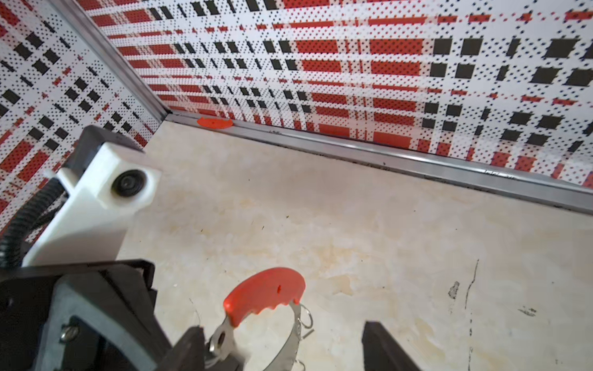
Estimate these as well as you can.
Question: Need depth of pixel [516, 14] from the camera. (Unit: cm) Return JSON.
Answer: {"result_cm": 28.6}

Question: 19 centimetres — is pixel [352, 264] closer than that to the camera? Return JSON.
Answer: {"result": false}

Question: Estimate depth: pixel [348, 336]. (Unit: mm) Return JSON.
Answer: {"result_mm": 360}

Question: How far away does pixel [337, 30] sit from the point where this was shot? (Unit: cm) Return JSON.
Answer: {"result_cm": 38.2}

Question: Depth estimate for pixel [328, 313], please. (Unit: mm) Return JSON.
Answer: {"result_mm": 381}

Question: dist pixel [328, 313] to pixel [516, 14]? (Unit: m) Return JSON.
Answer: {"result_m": 0.387}

